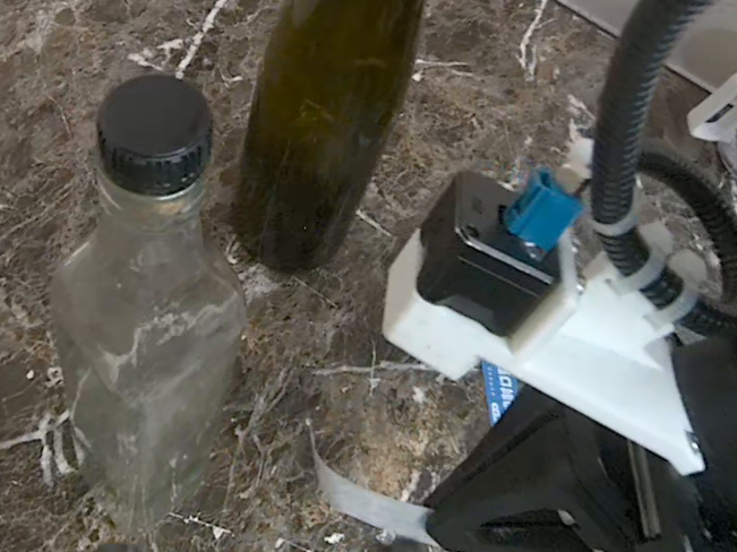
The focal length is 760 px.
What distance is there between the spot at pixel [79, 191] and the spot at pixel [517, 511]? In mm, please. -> 320 millimeters
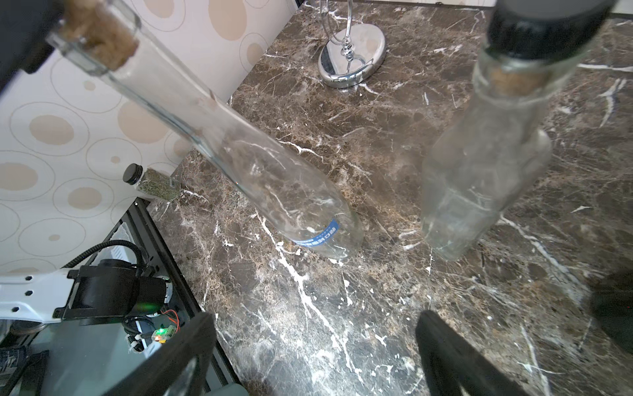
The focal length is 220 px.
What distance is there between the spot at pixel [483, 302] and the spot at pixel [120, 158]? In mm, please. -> 770 millimeters
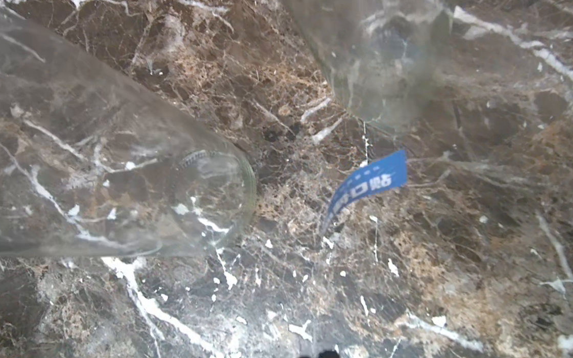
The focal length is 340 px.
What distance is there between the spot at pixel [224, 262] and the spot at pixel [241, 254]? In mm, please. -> 14 millimeters
